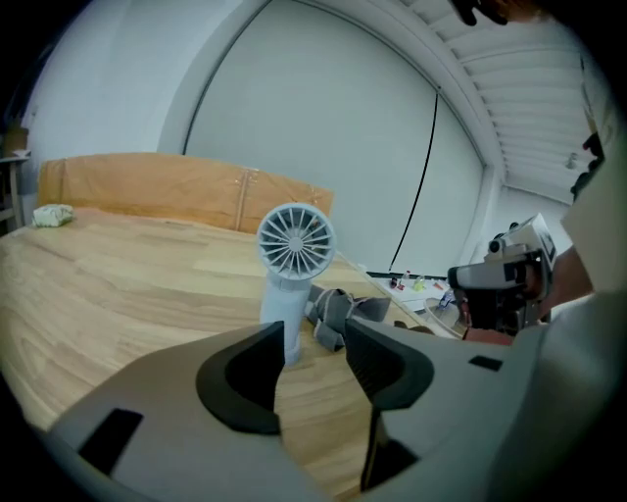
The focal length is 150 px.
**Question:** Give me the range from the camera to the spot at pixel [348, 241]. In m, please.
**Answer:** About 1.049 m.

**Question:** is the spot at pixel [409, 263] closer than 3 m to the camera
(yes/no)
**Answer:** Yes

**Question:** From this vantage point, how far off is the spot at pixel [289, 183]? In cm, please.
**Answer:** About 60.6 cm.

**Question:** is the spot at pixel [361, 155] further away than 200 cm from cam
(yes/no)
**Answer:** No

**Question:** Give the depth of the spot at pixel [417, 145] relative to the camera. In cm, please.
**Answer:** That's 95.1 cm.

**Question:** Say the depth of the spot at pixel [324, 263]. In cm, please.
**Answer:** I'd estimate 10.9 cm.

